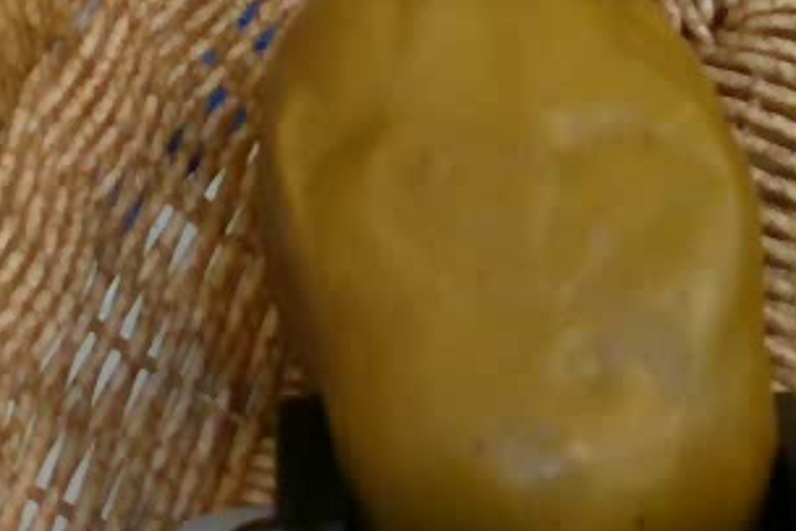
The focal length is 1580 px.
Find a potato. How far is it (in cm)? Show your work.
Position in the image: (511, 205)
Edges: (291, 336), (761, 300)
Size in the image = sqrt((761 - 291)^2 + (336 - 300)^2) = 471 px
Real size ≈ 4.8 cm
Depth = focal length * real size / size in the image = 1580 * 4.8 / 471 = 16.1 cm
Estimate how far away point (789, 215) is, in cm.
23.3
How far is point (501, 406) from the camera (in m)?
0.148
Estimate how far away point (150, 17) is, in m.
0.211
